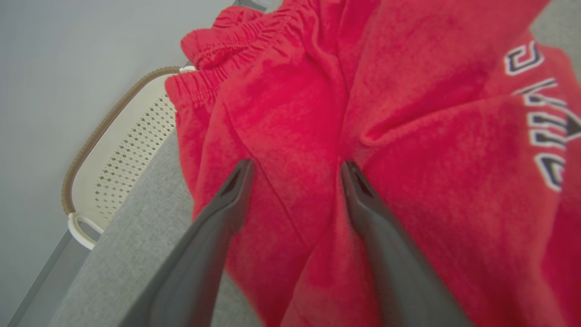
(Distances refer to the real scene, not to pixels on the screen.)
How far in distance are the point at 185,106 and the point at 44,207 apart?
1.507 ft

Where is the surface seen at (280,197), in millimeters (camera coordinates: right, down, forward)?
(-4, 19, 101)

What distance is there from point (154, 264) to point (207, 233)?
5.7 centimetres

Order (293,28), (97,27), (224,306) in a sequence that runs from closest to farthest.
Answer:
(224,306)
(293,28)
(97,27)

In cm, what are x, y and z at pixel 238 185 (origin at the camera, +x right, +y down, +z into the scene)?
(-2.0, 1.1, 8.5)

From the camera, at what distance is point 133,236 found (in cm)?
10.8

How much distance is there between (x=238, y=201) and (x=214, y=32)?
0.11 meters

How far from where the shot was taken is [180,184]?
115 millimetres

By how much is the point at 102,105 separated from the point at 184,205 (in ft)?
1.37

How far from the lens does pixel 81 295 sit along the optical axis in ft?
0.34

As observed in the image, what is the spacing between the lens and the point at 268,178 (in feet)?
0.34

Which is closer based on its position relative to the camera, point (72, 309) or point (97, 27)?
point (72, 309)

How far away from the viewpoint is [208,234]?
67mm

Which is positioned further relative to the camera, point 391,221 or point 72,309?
point 72,309

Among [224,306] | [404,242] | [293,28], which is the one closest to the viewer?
[404,242]

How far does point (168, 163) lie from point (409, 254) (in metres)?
0.12

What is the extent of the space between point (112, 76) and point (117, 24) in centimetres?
8.4

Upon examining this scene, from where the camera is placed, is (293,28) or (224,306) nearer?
(224,306)

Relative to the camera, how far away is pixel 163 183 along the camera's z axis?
116mm

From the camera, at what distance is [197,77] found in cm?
12.9

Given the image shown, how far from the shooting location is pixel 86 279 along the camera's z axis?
106 millimetres

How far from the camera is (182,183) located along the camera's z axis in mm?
115

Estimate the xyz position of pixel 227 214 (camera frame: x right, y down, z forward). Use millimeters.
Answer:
(-21, 20, 75)
